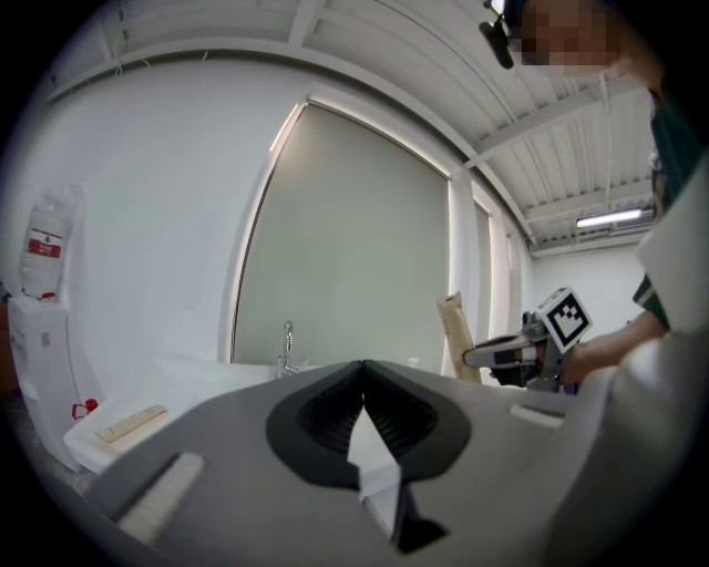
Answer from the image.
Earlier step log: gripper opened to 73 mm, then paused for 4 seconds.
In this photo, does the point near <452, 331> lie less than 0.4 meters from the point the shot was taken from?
Yes
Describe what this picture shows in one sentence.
A fisheye view from a gripper in a white room shows dark jaws in the foreground, a tall covered window, a faucet, a water dispenser on the left, and a person on the right holding a device with a black-and-white square marker.
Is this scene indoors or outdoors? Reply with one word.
Indoors
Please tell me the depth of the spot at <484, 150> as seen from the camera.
Approximately 1.19 meters
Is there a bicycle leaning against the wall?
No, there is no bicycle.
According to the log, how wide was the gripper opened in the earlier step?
73 mm
